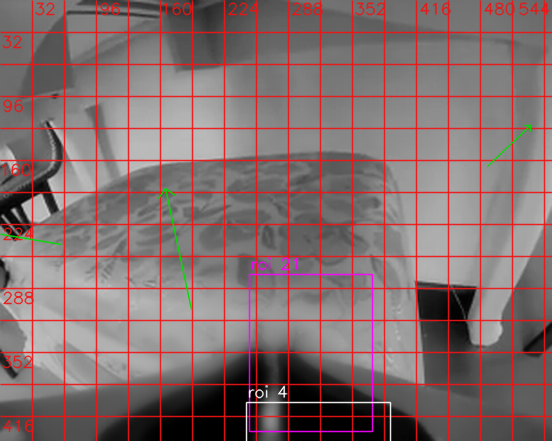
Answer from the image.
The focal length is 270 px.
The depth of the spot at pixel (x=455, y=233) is 44.7 centimeters.
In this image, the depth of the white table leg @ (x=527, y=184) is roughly 28.5 centimeters.
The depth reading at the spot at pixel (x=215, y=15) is 38.9 centimeters.
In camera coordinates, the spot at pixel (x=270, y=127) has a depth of 48.0 centimeters.
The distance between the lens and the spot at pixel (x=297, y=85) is 42.3 centimeters.
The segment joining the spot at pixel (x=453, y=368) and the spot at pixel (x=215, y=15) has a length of 78.1 centimeters.
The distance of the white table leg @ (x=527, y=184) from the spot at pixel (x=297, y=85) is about 37.3 centimeters.
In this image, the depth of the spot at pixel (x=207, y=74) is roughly 46.8 centimeters.
